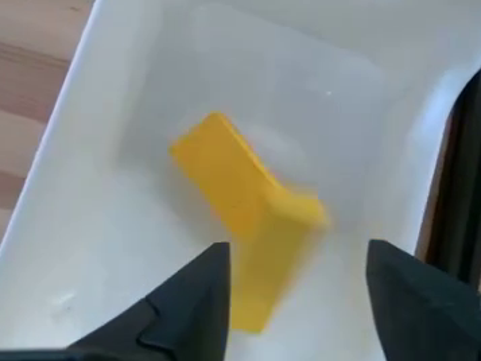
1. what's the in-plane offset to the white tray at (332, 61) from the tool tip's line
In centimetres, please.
3 centimeters right, then 4 centimeters up
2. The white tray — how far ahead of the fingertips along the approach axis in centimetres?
15 centimeters
